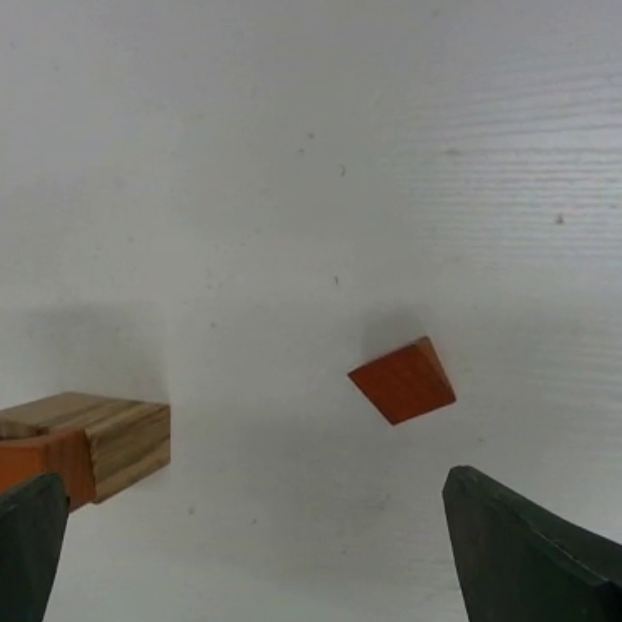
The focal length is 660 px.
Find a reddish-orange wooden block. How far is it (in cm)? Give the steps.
Location: (405, 385)
Endpoints: (372, 400), (442, 368)
Apparent size = sqrt((442 - 372)^2 + (400 - 368)^2) = 77 px
True size: about 3.0 cm
Depth = focal length * true size / apparent size = 660 * 3.0 / 77 = 25.7 cm
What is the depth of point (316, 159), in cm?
26.6
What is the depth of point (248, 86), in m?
0.27
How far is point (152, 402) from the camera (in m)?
0.32
